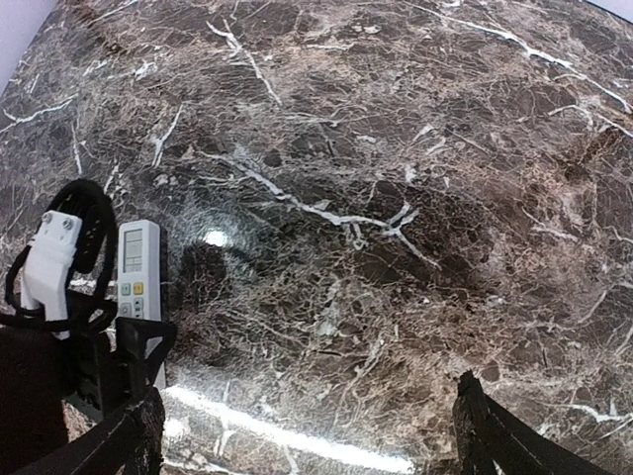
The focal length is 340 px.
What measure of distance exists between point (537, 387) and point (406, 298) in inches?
5.37

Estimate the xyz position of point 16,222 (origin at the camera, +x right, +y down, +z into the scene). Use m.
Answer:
(-0.385, -0.021, 0.334)

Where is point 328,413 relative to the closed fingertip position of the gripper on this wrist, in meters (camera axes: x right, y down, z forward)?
(0.016, 0.081, 0.141)

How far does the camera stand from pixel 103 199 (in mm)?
184

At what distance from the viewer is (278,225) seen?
0.271 m

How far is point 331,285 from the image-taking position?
0.254 metres

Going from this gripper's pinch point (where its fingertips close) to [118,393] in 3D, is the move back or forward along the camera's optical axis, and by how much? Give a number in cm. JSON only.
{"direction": "forward", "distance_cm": 8.1}

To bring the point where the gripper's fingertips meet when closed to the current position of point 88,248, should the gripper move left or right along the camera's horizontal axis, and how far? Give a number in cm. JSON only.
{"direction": "left", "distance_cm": 13.6}

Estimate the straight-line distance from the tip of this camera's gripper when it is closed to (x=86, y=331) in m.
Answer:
0.148

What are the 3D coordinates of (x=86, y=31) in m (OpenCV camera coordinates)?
(-0.352, -0.330, 0.391)

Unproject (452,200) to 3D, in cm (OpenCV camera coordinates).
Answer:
(11.5, -3.0, 25.1)

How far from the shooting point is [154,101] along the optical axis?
1.058ft

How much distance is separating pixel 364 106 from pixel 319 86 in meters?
0.047

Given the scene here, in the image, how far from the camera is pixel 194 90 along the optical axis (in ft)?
1.033

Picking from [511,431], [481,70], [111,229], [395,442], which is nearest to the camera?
[511,431]

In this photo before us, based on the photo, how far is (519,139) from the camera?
0.822 ft

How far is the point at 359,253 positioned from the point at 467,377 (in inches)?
5.06

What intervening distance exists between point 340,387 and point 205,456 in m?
0.136

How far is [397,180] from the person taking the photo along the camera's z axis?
0.859 feet

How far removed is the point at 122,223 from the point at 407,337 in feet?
0.912

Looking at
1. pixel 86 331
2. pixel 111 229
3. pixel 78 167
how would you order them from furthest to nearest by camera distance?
pixel 78 167
pixel 111 229
pixel 86 331

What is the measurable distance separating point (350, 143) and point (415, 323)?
0.153 meters

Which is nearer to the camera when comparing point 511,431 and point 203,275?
point 511,431

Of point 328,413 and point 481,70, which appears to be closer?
point 328,413

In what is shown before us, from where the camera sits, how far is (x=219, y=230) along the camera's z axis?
0.278m

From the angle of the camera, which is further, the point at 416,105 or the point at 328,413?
the point at 416,105

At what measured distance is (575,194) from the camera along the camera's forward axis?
0.762 ft
